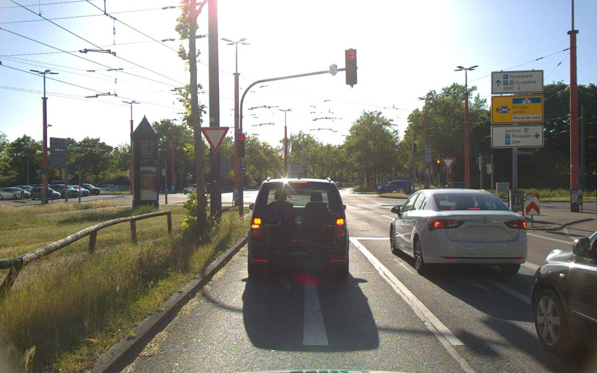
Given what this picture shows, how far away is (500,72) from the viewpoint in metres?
22.4

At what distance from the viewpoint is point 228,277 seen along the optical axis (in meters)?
8.41

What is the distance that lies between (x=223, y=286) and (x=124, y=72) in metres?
16.8

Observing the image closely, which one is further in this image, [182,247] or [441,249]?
[182,247]

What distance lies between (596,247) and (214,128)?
1159 cm

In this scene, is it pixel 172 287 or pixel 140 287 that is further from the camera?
pixel 172 287

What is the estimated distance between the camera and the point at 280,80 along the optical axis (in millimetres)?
17634

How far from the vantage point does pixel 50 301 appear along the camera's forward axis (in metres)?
4.79

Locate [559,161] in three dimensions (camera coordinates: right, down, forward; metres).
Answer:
(33.39, -2.72, 65.39)

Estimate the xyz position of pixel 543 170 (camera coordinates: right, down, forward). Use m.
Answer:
(32.07, -1.61, 66.98)

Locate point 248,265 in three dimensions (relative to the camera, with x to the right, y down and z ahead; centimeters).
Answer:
(-106, 151, 972)

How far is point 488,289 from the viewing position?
746 cm

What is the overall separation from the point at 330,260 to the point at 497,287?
2.58m

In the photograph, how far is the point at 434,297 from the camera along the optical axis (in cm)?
713

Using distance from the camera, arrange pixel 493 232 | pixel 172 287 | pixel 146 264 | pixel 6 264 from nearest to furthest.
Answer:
pixel 6 264, pixel 172 287, pixel 146 264, pixel 493 232

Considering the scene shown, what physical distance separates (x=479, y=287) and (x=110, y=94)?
18.4 m

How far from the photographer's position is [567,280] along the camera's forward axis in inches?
178

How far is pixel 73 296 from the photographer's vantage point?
17.7 feet

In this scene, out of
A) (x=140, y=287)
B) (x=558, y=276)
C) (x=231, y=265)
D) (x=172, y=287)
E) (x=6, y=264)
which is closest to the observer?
(x=558, y=276)

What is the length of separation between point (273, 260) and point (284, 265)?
0.80 feet

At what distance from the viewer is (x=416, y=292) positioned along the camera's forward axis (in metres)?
7.27

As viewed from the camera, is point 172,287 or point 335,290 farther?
point 335,290

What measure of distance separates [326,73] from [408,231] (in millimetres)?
8593
